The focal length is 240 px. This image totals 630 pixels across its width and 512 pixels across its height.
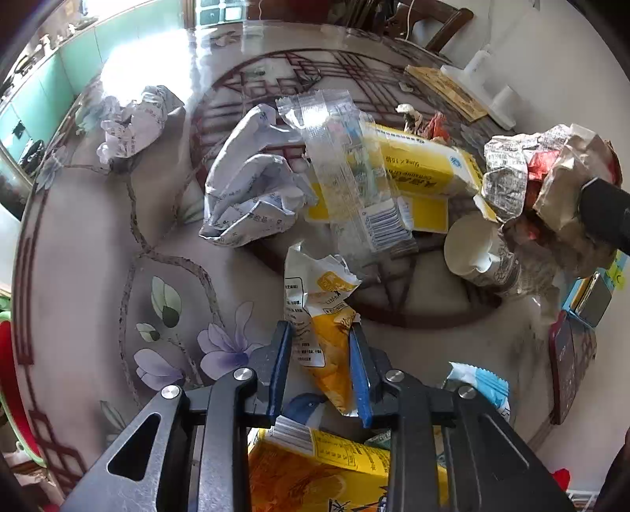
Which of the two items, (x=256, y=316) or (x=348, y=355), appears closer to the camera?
(x=348, y=355)

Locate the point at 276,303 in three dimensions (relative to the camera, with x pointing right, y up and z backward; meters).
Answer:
(-0.023, -0.023, -0.143)

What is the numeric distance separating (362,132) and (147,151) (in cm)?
17.9

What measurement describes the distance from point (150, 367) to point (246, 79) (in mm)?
293

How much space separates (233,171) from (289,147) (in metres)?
0.090

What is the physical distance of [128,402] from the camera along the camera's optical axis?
0.331 feet

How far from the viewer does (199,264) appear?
140 millimetres

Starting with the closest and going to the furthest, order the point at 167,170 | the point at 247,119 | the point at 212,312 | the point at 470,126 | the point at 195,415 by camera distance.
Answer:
the point at 195,415
the point at 247,119
the point at 212,312
the point at 167,170
the point at 470,126

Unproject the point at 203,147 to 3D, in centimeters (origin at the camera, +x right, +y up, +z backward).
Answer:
(-9.3, 9.9, -16.9)

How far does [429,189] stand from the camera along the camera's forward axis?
0.153 m

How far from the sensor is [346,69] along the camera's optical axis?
25.8cm

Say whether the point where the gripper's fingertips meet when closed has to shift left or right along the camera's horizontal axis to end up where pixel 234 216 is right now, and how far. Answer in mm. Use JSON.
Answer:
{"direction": "left", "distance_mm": 41}

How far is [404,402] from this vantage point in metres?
0.063

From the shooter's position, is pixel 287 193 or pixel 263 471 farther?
pixel 287 193

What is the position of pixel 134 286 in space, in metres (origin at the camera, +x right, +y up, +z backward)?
(-0.118, -0.013, -0.126)

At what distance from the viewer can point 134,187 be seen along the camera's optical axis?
14.6 cm

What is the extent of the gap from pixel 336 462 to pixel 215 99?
0.998 ft

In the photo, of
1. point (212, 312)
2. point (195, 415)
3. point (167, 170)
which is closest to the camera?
point (195, 415)

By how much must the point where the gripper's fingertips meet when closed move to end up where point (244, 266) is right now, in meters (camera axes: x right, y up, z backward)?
(-0.044, 0.035, -0.016)

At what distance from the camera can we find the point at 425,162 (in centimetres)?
13.7

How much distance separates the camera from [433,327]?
0.159m

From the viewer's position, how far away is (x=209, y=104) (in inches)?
7.37

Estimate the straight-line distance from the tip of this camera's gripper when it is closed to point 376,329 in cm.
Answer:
4.5

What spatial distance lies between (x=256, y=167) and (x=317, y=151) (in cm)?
3.1

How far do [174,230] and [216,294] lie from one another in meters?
0.054

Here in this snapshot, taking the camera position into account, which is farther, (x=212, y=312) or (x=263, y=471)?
(x=212, y=312)

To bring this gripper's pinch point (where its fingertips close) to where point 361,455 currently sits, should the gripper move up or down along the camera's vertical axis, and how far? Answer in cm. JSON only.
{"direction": "down", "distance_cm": 6.2}
